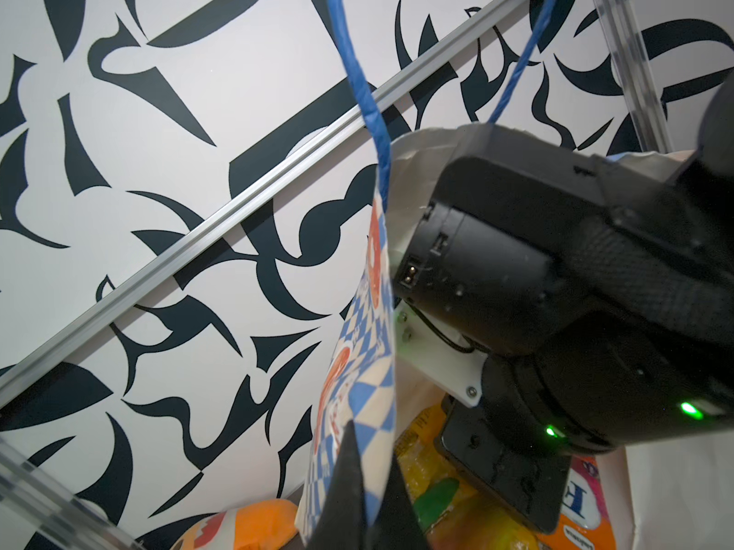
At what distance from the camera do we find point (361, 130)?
1.630 ft

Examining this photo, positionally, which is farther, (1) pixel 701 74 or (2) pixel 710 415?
(1) pixel 701 74

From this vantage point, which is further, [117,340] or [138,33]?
[117,340]

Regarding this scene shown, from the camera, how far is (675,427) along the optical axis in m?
0.10

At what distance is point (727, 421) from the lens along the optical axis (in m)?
0.09

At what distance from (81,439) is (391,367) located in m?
0.61

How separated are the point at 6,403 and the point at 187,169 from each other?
370 millimetres

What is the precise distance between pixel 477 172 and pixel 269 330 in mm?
480

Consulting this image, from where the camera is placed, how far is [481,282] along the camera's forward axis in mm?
102

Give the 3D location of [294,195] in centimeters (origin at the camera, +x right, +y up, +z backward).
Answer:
(-11.5, 12.1, -48.7)

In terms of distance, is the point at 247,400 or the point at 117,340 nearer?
the point at 117,340

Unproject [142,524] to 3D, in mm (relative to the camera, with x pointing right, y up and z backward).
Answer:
(-363, -376, -509)

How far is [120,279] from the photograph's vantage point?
1.440ft

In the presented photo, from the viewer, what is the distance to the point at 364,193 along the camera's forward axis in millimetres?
519

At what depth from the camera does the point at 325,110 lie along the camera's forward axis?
47.3cm

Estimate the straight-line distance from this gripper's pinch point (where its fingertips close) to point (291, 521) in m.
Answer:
0.44

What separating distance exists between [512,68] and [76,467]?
942mm

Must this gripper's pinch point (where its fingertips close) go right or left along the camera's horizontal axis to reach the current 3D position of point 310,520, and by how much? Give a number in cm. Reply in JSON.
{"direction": "left", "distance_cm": 1.7}

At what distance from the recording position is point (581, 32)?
56.9 centimetres

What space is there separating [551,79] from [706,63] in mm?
237

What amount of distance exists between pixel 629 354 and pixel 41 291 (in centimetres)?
61.3

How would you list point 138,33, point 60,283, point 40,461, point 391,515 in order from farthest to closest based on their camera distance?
point 40,461 → point 60,283 → point 138,33 → point 391,515

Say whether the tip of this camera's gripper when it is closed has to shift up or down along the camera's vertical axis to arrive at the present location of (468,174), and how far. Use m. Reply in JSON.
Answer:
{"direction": "up", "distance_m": 0.076}

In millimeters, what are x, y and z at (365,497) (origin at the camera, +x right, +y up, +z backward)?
(0, -44, -67)

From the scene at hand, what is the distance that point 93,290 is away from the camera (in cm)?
43.1

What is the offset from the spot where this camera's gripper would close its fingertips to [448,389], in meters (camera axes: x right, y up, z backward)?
(0.046, -0.010, -0.072)

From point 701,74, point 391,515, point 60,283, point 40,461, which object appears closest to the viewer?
point 391,515
